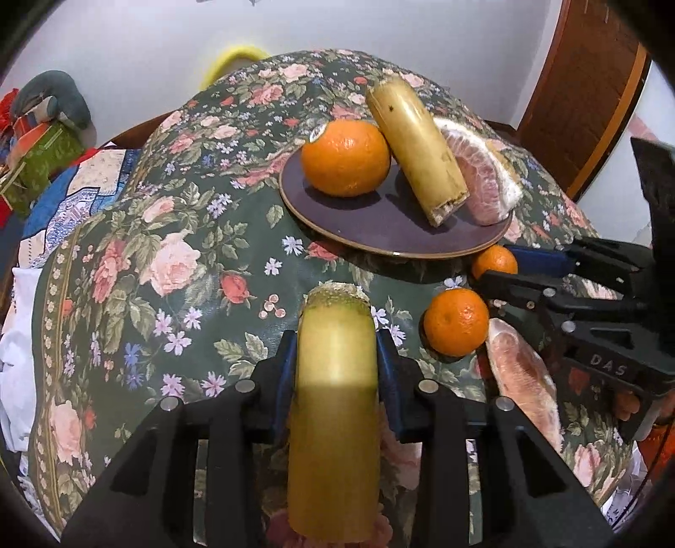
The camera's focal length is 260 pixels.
- Could you estimate how far the surface at [495, 232] is from the camera (millimetres)?
- 152 millimeters
- At what distance from the camera does the pomelo wedge at [485, 177] appear (millimetres)?
- 151 millimeters
- How far is the purple plate at [380, 232] from me, looking through this camera (millimetres)?
- 169 millimeters
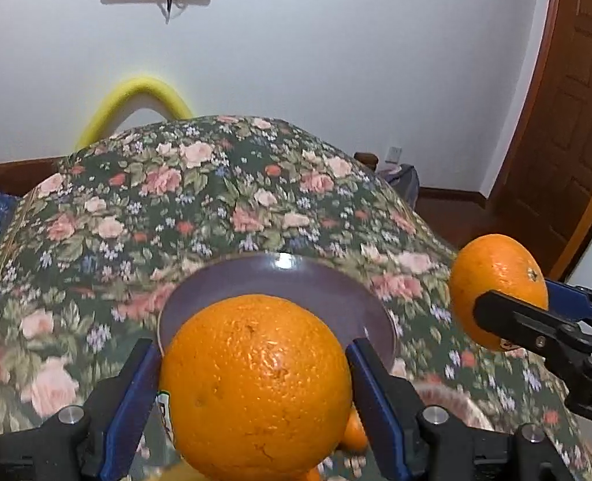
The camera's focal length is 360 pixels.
- Could you estimate how far the flowered bedspread at [196, 193] is from the camera (millimetres)?
- 500 millimeters
- At what distance from the camera does the surface at [262, 186] appear (millimetres)?
- 553 millimeters
- How far is the purple plate at [301, 286] from me, looking through this camera (millimetres)?
- 339 millimeters
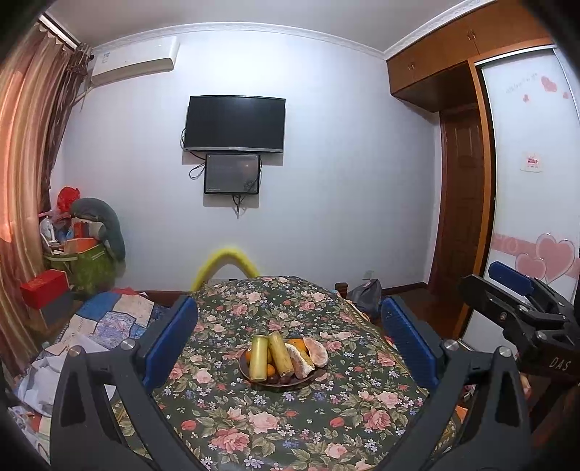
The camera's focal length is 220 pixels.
- Could you estimate how far the patchwork quilt at [109, 319] is from the camera (millimetres)?
- 699 millimeters
- At what distance from the camera does the yellow foam arch at [225, 261] appear (millimetres)?
- 1646 millimeters
- How far is the surface at [372, 249] from me, looking through this camera (millimetres)?
- 1980 millimeters
